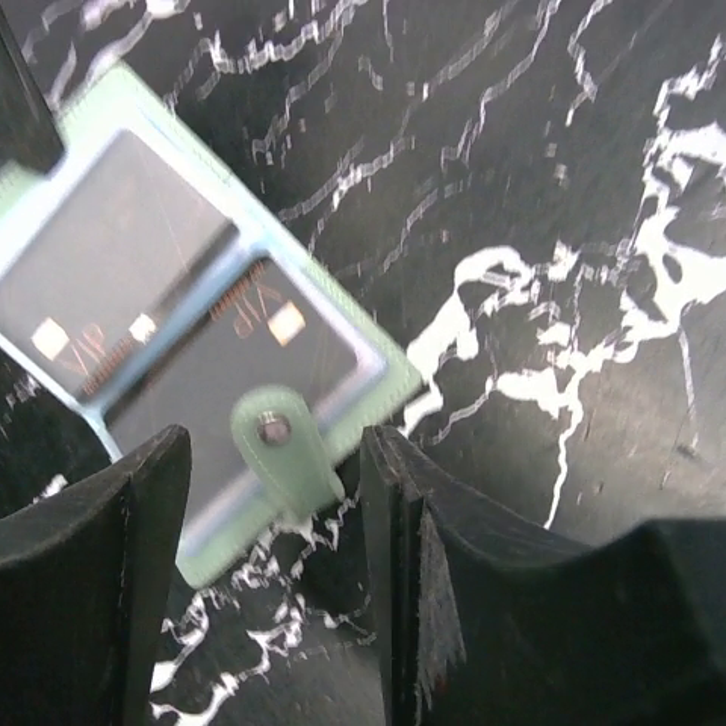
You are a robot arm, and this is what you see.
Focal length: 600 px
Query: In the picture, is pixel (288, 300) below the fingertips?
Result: No.
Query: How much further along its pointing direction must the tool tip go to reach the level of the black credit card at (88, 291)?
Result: About 6.4 centimetres.
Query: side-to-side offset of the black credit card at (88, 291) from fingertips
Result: 6.3 centimetres left to line up with the black credit card at (88, 291).
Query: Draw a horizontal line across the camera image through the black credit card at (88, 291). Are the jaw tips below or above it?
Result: The jaw tips appear below the black credit card at (88, 291) in the camera image.
